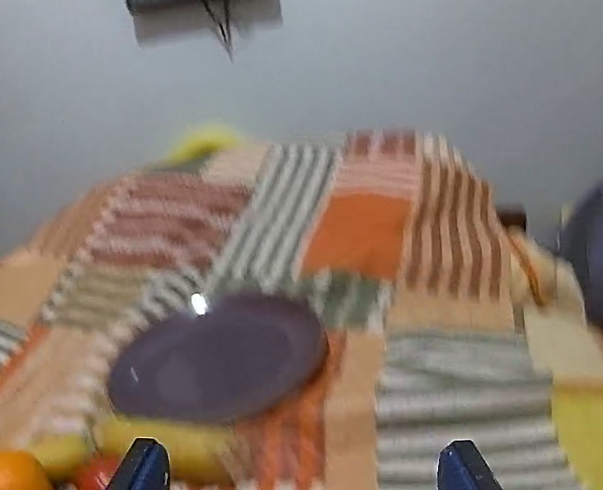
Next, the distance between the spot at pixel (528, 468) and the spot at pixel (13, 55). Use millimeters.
1663 mm
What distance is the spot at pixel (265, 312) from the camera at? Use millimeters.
472 mm
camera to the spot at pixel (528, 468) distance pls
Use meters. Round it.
0.28 m
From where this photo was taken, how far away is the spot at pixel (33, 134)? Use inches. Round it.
57 in
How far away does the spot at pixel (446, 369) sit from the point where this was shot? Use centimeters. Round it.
37 cm
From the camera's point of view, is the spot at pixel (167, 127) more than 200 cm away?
no
